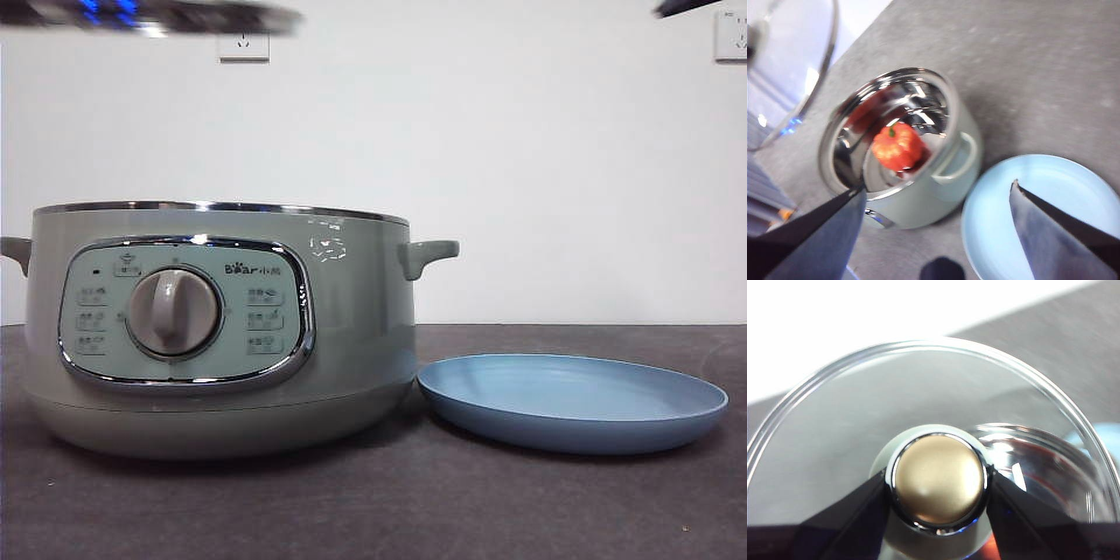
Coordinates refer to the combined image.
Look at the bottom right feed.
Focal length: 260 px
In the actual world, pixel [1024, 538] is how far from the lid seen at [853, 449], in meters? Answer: Around 0.527 meters.
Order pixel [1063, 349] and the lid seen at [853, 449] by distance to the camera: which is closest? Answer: The lid seen at [853, 449].
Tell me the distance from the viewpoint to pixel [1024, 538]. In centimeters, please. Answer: Around 8.3 centimeters.
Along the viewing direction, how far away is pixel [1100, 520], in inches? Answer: Around 6.6 inches.
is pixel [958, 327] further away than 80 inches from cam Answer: Nope.
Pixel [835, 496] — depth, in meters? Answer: Around 0.495 meters.
